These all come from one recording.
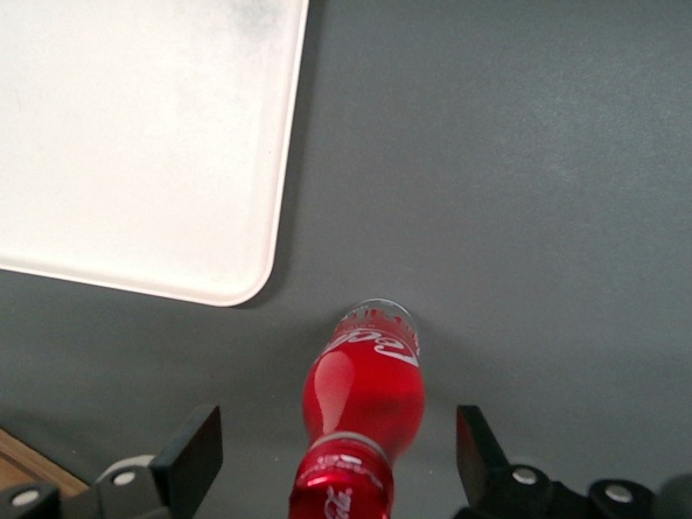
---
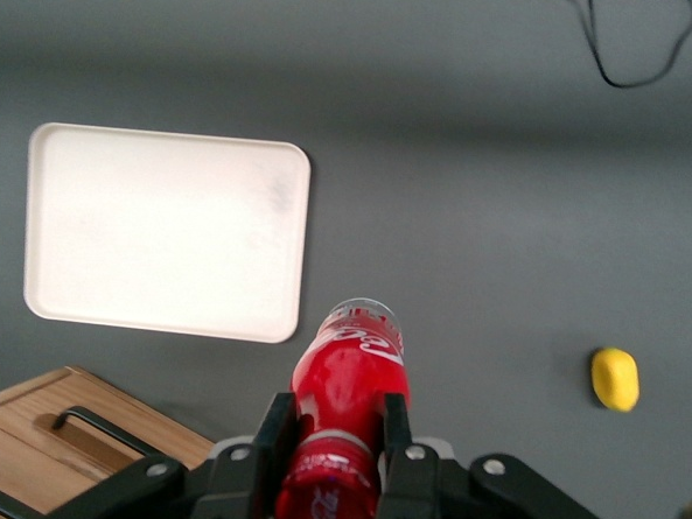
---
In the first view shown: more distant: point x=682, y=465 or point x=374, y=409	point x=682, y=465
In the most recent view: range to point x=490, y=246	23 inches
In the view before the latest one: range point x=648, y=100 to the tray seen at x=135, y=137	13 inches
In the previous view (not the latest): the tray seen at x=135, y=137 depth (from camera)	12 inches
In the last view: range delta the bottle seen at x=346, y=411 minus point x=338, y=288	-18 inches
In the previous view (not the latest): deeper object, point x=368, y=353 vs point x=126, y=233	point x=126, y=233
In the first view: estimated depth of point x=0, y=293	13 inches
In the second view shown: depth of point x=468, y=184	23 inches
